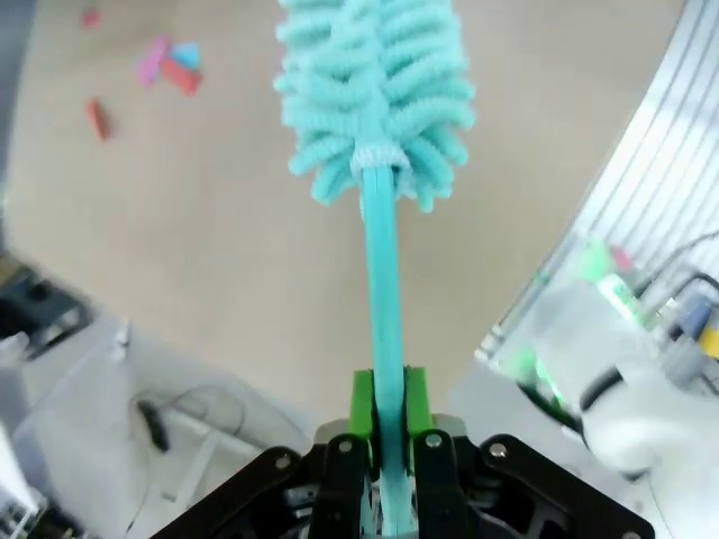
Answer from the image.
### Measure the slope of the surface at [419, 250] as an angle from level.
0°

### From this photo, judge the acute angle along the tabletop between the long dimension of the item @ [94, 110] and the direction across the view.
61°

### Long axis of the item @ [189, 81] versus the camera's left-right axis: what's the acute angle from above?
34°

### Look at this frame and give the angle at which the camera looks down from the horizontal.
65°

